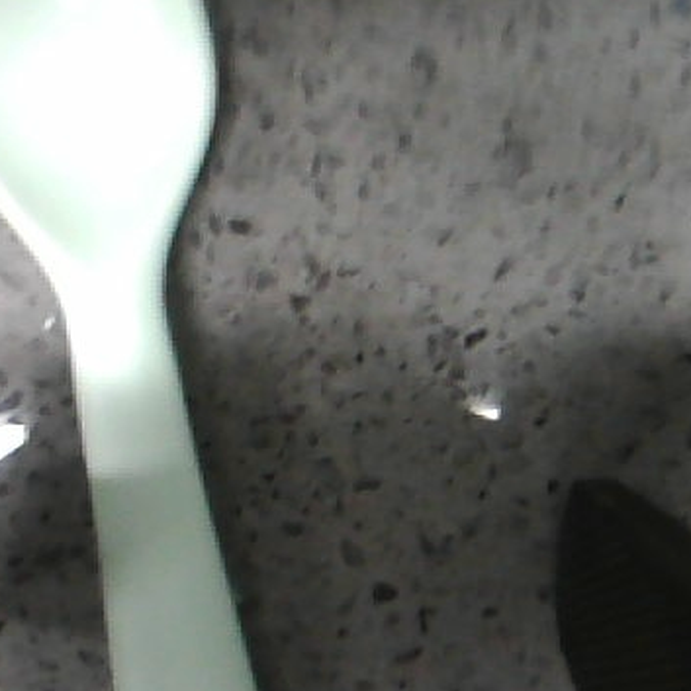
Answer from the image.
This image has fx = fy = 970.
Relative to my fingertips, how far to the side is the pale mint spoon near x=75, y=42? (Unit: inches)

0.9 to the left

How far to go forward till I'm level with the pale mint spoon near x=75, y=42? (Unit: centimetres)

1.8

